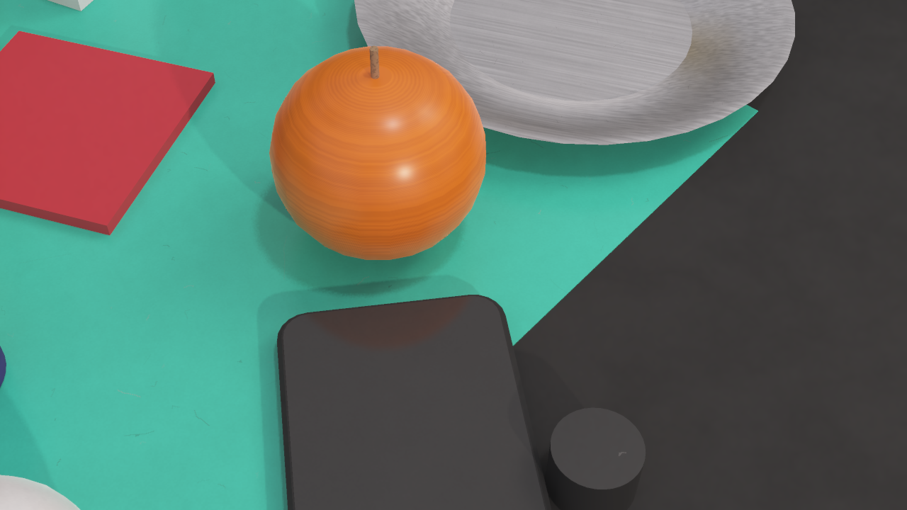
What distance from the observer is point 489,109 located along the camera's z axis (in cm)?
39.7

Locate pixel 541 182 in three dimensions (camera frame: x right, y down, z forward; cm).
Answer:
(3.0, -2.5, 39.3)

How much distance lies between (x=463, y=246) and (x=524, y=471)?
91mm

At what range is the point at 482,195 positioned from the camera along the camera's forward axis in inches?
15.28

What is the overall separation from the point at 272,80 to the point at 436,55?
0.062 m

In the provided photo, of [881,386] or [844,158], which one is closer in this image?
[881,386]

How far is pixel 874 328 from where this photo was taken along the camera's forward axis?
353 mm

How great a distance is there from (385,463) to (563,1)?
0.225 meters

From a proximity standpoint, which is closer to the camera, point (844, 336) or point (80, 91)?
point (844, 336)

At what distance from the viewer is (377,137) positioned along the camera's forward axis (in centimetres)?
32.3

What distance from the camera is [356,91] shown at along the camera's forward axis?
32.9 cm

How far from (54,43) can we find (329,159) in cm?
16.6

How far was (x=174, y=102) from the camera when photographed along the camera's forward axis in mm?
410

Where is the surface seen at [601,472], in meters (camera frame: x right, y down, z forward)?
(0.039, 0.057, 0.297)

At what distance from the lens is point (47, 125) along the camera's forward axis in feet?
1.316

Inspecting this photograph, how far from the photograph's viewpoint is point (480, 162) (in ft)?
1.136

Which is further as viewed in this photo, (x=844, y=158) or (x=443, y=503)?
(x=844, y=158)
